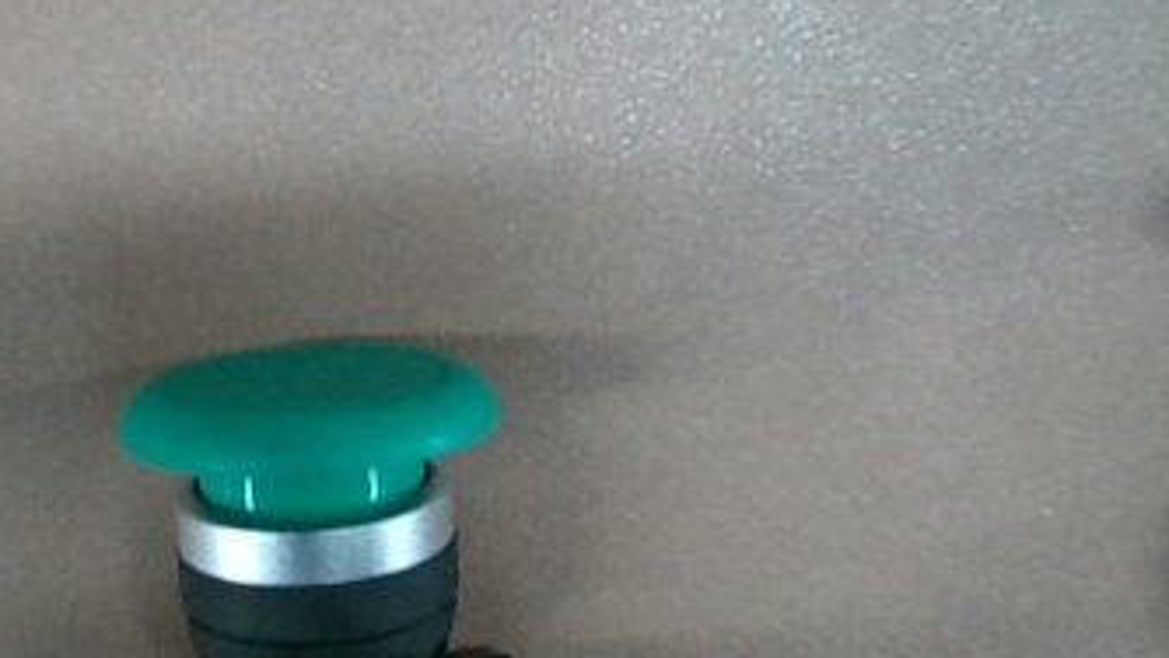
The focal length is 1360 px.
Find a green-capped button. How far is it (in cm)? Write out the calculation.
Position in the image: (313, 432)
Edges: (124, 434), (484, 434)
Size in the image = 484 - 124 = 360 px
True size ≈ 3.5 cm
Depth = focal length * true size / size in the image = 1360 * 3.5 / 360 = 13.2 cm
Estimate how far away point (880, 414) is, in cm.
15.6
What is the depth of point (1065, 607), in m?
0.158
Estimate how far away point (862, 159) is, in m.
0.153
